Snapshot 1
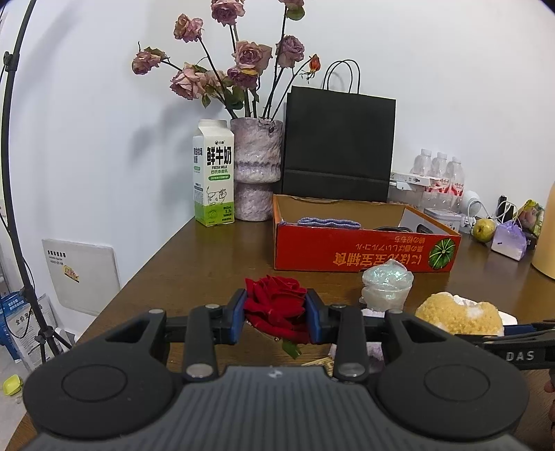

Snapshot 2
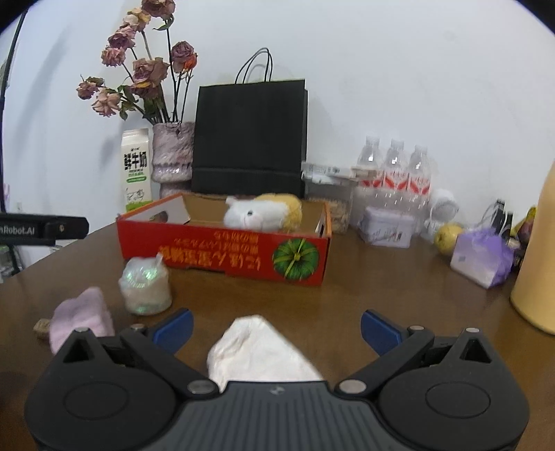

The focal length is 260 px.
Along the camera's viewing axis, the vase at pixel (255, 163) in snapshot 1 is 56.0 cm out.
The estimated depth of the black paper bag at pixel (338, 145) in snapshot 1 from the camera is 56.2 cm.
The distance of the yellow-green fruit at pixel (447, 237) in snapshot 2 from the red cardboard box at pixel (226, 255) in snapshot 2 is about 42.0 cm.
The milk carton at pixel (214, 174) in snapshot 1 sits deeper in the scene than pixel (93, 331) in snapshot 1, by 32.3 cm.
